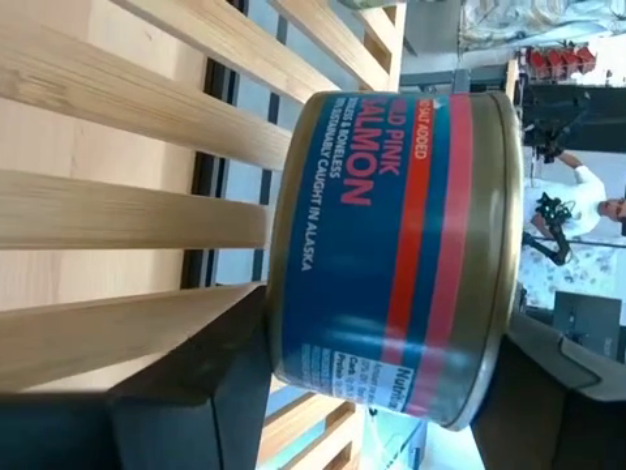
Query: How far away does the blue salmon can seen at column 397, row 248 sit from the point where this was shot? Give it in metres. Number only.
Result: 0.081
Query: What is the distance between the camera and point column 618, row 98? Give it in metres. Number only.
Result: 3.239
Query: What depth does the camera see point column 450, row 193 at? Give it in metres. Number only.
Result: 0.080
